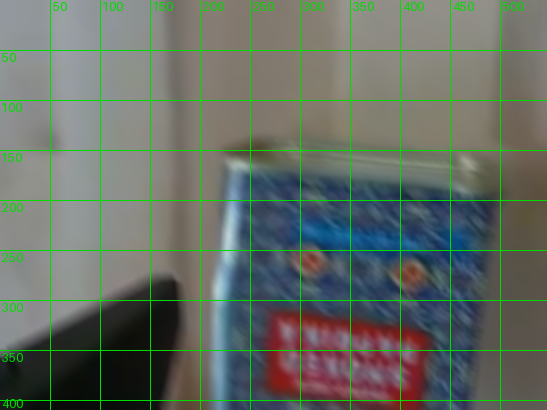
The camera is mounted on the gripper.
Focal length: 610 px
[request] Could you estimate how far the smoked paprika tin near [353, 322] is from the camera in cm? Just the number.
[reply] 13.7
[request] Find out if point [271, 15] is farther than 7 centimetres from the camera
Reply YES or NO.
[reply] YES
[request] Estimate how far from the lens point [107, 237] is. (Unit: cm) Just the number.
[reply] 20.2
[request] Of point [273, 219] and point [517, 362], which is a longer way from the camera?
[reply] point [517, 362]
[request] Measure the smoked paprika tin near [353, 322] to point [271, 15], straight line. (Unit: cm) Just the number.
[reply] 8.9
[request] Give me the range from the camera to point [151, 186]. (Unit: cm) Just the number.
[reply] 19.4
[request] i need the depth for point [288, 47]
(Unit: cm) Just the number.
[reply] 17.3
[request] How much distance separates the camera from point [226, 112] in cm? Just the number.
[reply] 18.2
